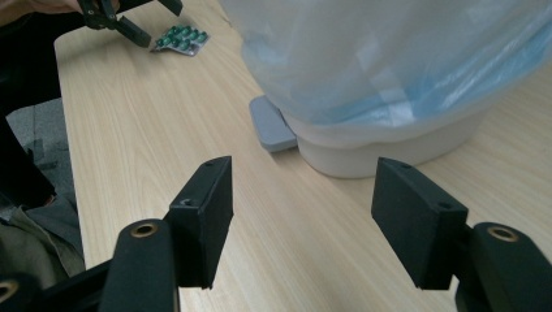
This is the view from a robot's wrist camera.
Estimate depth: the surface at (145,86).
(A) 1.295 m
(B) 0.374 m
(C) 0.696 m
(B)
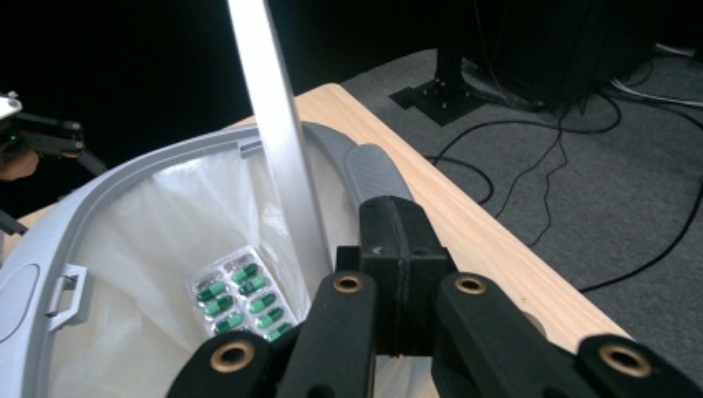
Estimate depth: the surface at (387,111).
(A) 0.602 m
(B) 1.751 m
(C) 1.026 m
(B)
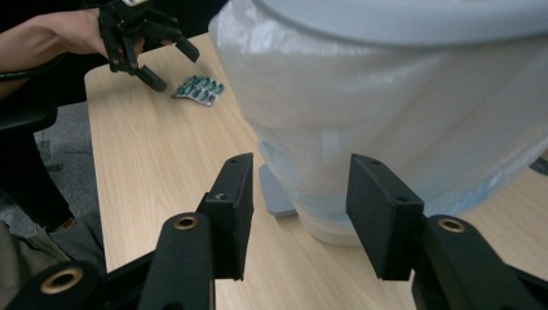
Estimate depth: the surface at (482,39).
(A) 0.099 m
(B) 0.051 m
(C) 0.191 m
(A)
